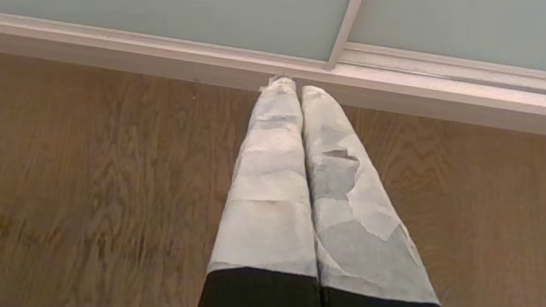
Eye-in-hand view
(1) Range to the spot at pixel <433, 261>? Give it in centimetres. Reply in plain English.
Solution: I'd say 74.2 centimeters.
(2) Where along the depth axis is the spot at pixel <177, 271>, counting from the camera? Give it in centimetres. Reply in plain English.
Solution: Approximately 69.7 centimeters.
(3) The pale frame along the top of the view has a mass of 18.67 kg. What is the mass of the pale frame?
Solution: 18.67 kg
(4) Could you tell me how far apart the spot at pixel <470, 45> and the floor at pixel <56, 197> really are? Give it in centimetres. Reply in plain English.
Solution: Around 60.4 centimeters, point to point.
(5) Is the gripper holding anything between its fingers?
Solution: No, nothing
(6) In this picture, how far from the camera is the floor at pixel <56, 197>? Give it in centimetres. Reply in plain English.
Solution: Estimated at 71.6 centimeters.
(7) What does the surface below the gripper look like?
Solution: It is a brown surface with a wood grain.
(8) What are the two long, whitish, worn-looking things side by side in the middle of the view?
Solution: The gripper's fingers
